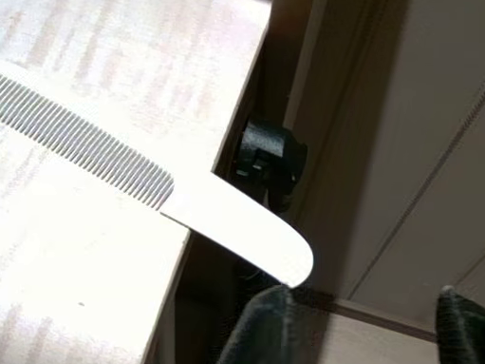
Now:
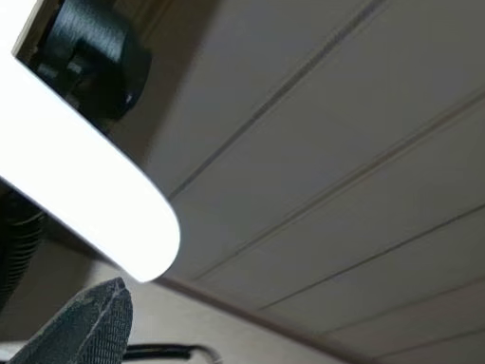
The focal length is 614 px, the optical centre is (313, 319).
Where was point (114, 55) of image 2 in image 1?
[279, 153]
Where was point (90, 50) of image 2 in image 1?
[264, 154]
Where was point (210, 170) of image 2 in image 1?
[411, 219]
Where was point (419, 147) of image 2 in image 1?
out of view
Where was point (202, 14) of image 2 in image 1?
[378, 96]
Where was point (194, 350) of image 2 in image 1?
out of view
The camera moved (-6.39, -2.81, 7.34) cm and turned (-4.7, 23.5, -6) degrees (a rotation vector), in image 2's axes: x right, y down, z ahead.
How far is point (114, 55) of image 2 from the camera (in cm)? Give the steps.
Match in image 1: (279, 153)
Lens distortion: small
With the camera's turn undone = (279, 153) rotated by (4.7, -23.5, 6) degrees = (24, 57)
Parallax in x = 24 - 114 = -90 px
Pixels from centre = 24 - 313 = -289 px
Depth = (focal length × move right - pixels from centre × move ahead) / parallax = (614 × (-6.39) - (-289) × 7.34) / (-90) = (-3923.46 - (-2121.26)) / (-90) = -1802.2 / (-90) = 20.0 cm
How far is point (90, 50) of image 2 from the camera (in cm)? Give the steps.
Match in image 1: (264, 154)
Lens distortion: small
With the camera's turn undone = (264, 154) rotated by (4.7, -23.5, 6) degrees = (5, 54)
Parallax in x = 5 - 90 = -85 px
Pixels from centre = 5 - 313 = -308 px
Depth = (focal length × move right - pixels from centre × move ahead) / parallax = (614 × (-6.39) - (-308) × 7.34) / (-85) = (-3923.46 - (-2260.72)) / (-85) = -1662.74 / (-85) = 19.6 cm
